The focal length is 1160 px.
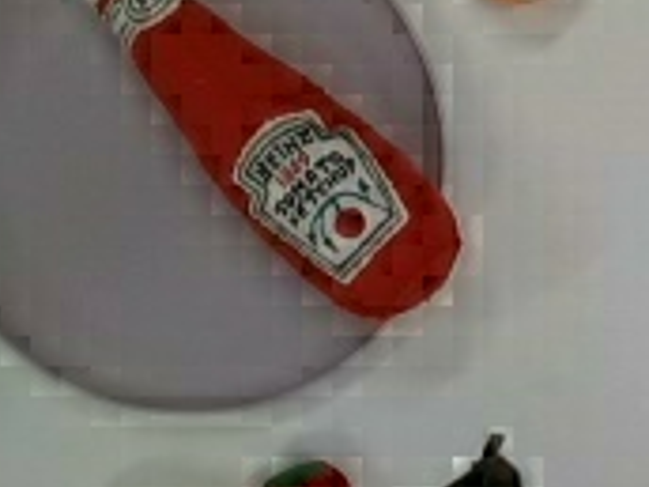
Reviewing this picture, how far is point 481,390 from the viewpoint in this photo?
0.552 metres

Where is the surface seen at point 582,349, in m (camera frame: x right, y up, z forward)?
(0.124, -0.051, 0.550)

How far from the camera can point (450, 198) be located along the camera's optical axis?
0.556 metres

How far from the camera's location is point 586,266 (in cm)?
55.3

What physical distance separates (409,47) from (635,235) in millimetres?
141

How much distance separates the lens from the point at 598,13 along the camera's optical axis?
555 mm

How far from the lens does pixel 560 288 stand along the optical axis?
553 millimetres

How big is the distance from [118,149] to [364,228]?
0.141 m

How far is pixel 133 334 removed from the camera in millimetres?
556

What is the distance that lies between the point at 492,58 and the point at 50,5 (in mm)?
203

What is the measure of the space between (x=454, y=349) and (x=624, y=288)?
8.8 cm

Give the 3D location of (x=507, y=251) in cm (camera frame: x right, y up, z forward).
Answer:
(8.8, -0.3, 55.6)

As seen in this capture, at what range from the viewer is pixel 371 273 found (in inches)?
18.90

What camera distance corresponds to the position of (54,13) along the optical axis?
55.1cm

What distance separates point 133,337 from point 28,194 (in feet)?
0.268

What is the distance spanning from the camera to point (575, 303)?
0.552 metres

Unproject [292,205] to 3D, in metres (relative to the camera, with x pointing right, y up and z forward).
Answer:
(-0.013, 0.015, 0.483)

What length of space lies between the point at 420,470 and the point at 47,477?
176 millimetres
